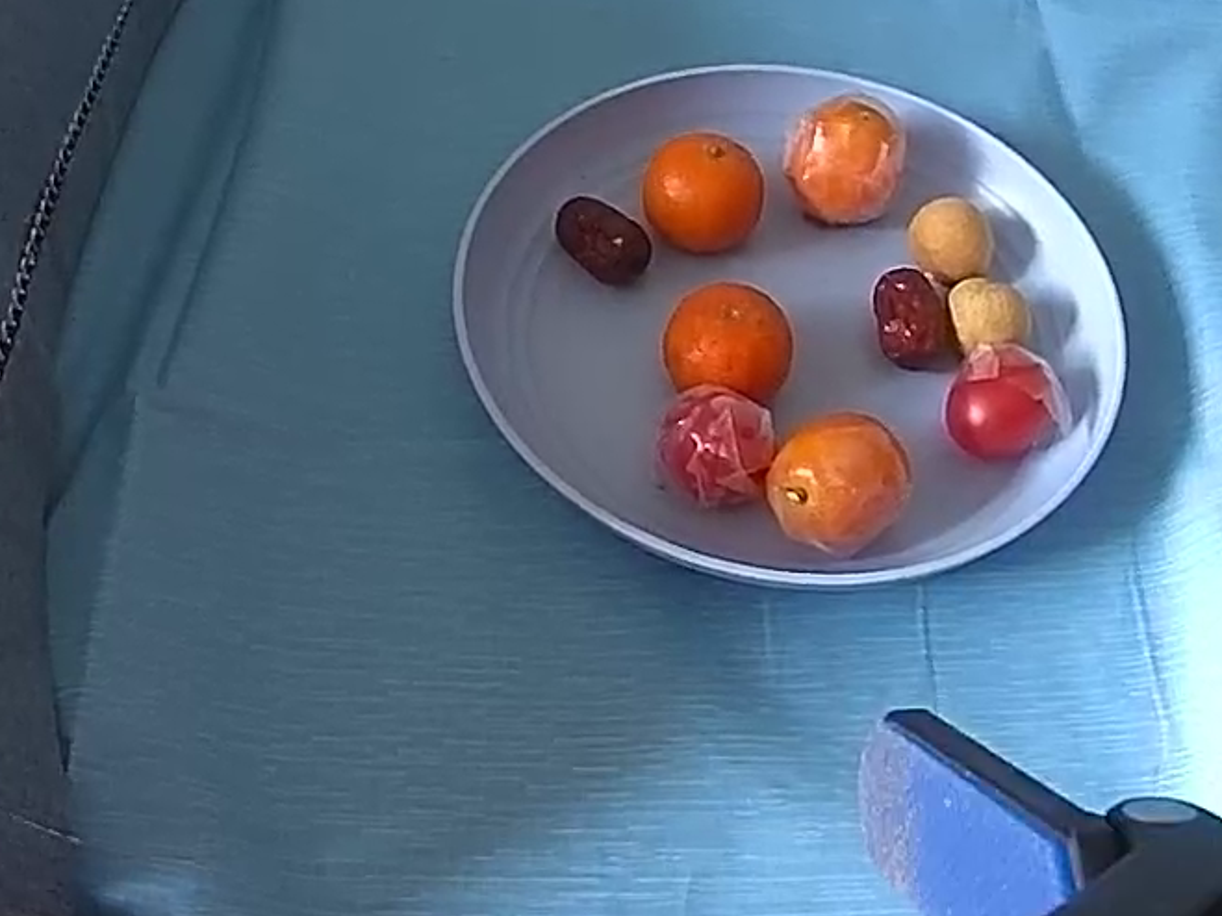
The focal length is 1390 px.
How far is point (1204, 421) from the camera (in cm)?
34.8
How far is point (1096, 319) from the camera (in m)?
0.358
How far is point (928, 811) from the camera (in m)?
0.119
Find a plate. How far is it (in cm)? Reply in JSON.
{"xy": [559, 356], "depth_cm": 37.6}
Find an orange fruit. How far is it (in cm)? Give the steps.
Location: (724, 330)
Endpoints: (664, 330), (793, 348)
Apparent size = sqrt((793 - 664)**2 + (348 - 330)**2) = 130 px
Physical size ~ 3.5 cm
Depth = focal length * physical size / apparent size = 1390 * 3.5 / 130 = 37.4 cm
